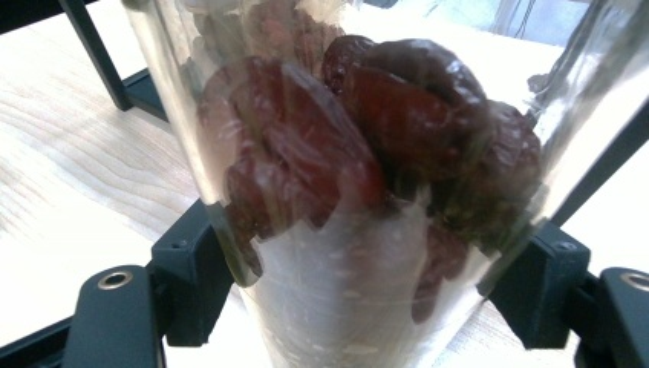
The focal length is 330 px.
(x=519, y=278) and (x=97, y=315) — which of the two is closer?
(x=97, y=315)

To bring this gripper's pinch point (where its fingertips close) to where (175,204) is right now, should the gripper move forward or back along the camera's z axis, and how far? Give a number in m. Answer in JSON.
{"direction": "forward", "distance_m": 0.117}

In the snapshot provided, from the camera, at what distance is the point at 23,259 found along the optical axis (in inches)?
7.84

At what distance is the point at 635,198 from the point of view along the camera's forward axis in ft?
0.756

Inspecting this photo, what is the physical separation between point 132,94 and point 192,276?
0.947ft

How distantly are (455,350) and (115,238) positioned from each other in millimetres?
208

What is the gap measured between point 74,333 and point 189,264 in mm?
22

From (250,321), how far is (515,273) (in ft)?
0.448

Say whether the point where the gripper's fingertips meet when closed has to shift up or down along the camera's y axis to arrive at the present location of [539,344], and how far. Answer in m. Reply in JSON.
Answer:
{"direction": "down", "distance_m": 0.029}

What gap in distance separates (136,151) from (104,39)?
0.796ft

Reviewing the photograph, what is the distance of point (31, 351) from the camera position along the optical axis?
0.185 feet

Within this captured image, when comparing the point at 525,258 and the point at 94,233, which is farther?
the point at 94,233

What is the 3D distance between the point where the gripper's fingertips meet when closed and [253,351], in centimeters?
10.2

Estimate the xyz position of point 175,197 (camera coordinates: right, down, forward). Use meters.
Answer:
(-0.105, 0.009, 0.233)

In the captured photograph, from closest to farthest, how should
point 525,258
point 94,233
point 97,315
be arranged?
point 97,315, point 525,258, point 94,233

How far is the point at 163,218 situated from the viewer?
8.69 inches

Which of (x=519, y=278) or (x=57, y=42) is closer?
(x=519, y=278)

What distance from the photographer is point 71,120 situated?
11.64 inches

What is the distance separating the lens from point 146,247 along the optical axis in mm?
205

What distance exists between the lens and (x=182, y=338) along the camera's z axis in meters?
0.073

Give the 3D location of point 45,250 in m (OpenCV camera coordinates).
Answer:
(-0.172, 0.041, 0.204)

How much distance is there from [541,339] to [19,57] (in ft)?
1.734

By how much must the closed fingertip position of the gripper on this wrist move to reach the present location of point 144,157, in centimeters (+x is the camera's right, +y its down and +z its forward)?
(-15.1, -2.8, 15.0)

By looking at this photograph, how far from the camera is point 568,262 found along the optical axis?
68 millimetres

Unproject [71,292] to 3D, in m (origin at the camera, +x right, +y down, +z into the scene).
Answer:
(-0.142, 0.061, 0.185)

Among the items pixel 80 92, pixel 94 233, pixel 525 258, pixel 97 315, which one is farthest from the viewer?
pixel 80 92

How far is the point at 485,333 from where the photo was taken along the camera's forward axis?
169mm
